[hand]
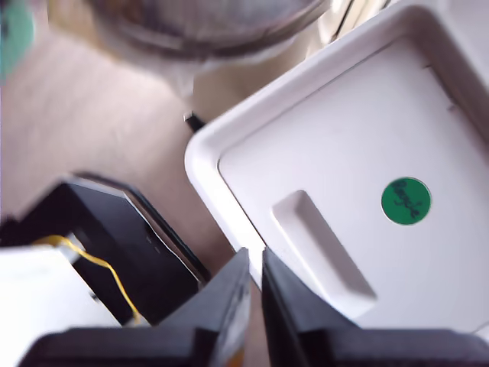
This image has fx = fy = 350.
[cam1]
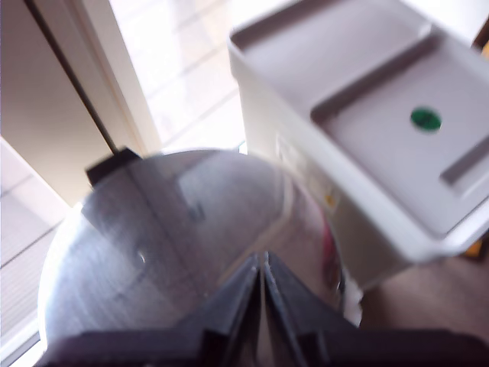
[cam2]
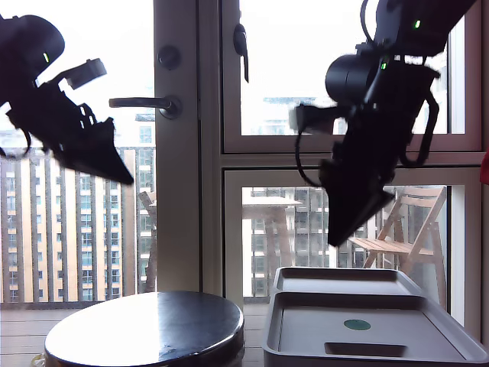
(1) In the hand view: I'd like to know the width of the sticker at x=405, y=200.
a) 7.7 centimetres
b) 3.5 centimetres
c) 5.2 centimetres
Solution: b)
